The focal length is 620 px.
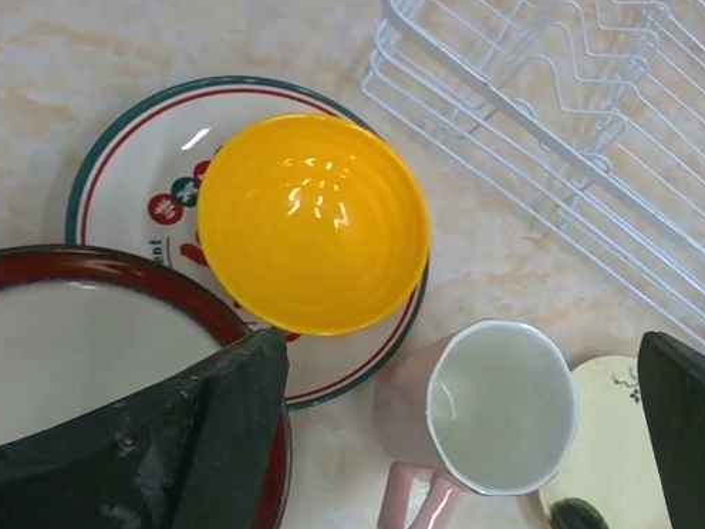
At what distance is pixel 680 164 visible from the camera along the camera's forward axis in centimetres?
51.7

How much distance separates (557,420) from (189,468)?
23.6 cm

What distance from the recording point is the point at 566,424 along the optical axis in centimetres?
28.9

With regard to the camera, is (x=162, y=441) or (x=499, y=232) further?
(x=499, y=232)

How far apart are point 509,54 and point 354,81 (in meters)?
0.14

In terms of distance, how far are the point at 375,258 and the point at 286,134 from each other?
84 mm

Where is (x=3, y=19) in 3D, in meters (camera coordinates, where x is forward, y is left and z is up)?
(0.376, 0.190, 0.136)

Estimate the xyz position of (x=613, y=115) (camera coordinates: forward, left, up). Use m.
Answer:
(0.499, -0.224, 0.128)

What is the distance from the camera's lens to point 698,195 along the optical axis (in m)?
0.52

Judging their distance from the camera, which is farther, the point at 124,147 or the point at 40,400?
the point at 124,147

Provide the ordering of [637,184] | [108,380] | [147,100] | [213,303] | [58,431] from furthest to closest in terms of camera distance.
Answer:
1. [637,184]
2. [147,100]
3. [108,380]
4. [213,303]
5. [58,431]

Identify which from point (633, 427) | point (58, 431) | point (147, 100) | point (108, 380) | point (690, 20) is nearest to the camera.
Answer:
point (58, 431)

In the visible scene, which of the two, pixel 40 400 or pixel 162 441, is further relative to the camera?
pixel 40 400

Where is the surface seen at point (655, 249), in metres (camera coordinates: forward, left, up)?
(0.475, -0.251, 0.013)

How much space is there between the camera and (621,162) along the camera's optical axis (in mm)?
495

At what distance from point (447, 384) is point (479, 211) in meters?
0.13

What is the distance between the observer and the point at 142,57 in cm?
39.4

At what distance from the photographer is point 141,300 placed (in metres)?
0.32

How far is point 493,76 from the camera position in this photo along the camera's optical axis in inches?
18.74

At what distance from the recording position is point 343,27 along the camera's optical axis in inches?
17.44

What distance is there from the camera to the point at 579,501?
0.40m

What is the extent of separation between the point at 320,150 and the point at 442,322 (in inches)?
5.43

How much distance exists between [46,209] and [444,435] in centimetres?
25.4
